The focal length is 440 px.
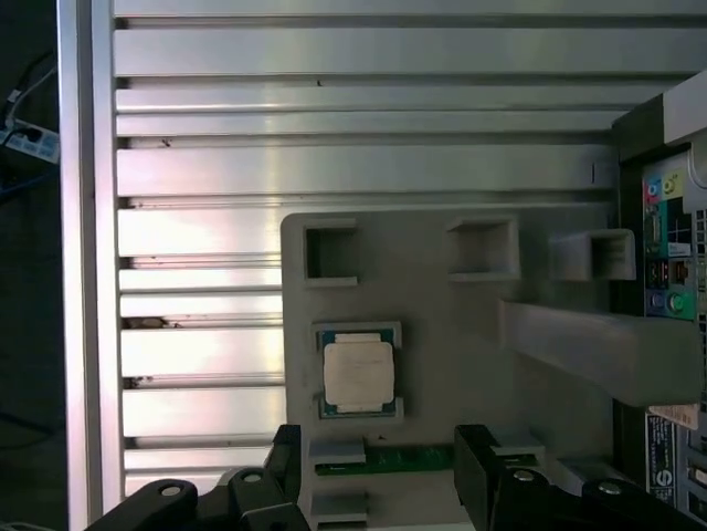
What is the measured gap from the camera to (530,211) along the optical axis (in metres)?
0.286

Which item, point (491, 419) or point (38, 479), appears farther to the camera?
point (38, 479)

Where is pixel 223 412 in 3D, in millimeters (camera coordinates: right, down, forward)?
(-84, 92, 288)

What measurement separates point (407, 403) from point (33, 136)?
1164mm

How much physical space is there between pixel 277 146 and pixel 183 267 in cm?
10.1

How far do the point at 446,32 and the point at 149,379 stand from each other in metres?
0.304

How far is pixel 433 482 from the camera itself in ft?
0.939

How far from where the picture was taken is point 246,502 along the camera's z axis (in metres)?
0.099

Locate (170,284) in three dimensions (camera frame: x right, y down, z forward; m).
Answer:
(-0.119, 0.009, 0.288)

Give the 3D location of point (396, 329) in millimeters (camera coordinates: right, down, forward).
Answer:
(28, 35, 273)

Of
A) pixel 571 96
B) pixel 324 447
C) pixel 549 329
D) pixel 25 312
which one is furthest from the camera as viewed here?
pixel 25 312

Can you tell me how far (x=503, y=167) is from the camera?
292 mm

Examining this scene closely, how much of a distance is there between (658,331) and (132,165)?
29.9 cm

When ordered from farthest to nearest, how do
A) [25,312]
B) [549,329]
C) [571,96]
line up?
1. [25,312]
2. [571,96]
3. [549,329]

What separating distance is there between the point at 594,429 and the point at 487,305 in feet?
0.362

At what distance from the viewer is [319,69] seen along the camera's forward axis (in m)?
0.289

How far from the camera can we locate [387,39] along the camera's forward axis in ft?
0.951

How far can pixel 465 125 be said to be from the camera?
0.291 meters

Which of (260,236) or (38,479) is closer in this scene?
(260,236)

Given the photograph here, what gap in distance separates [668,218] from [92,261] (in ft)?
1.183

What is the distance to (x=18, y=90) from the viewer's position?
104.2 cm

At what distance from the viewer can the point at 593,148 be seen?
0.294 meters

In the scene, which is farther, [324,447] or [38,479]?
[38,479]
